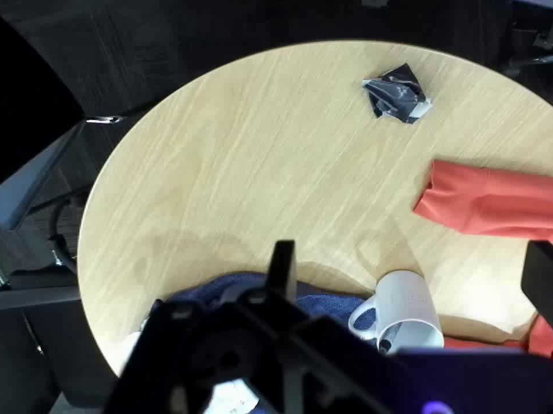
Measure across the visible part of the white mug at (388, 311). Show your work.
Physical span ≈ 12.4 cm
Endpoints: (349, 317), (434, 306)
Span in the image = √((434 − 349)² + (317 − 306)²) = 86 px
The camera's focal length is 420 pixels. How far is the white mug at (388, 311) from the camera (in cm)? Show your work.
Distance = focal length × physical span ÷ span in the image = 420 × 12.4 ÷ 86 = 60.6 cm
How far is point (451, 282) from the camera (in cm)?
66.8
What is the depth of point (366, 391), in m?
0.074
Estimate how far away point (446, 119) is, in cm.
55.6
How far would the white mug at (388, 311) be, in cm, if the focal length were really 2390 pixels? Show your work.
Distance = focal length × physical span ÷ span in the image = 2390 × 12.4 ÷ 86 = 344.6 cm
